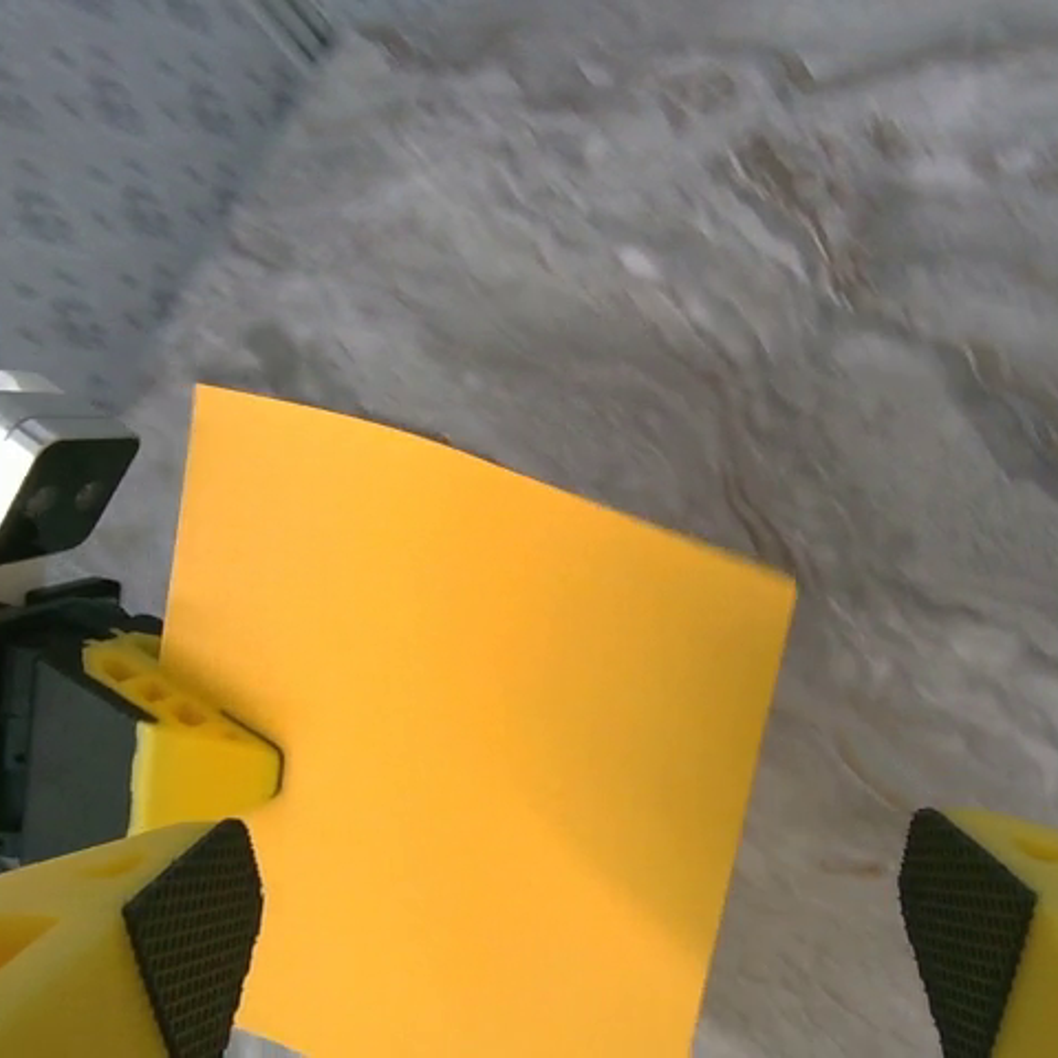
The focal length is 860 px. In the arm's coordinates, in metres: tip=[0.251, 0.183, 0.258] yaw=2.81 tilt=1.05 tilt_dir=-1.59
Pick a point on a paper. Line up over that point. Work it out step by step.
Paper: at (510, 682)
Where the gripper would land: (934, 966)
Gap right in the picture ≈ -0.065 m
Gap up in the picture ≈ 0.060 m
Picture right, in the arm's axes = (cos(yaw), sin(yaw)) = (cos(2.81), sin(2.81)) = (-0.946, 0.326)
Picture up, in the arm's axes = (-sin(yaw), cos(yaw)) = (-0.326, -0.946)
Move = gap right × picture right + gap up × picture up = -0.065 × (-0.946, 0.326) + 0.060 × (-0.326, -0.946) = (0.042, -0.078) m
New position = tip + move = (0.251, 0.183) + (0.042, -0.078) = (0.293, 0.105) m
Length of the move = √(0.042² + (-0.078)²) = 0.089 m
Lined up already (within 0.02 m)? 0.089 ≥ 0.02, so no
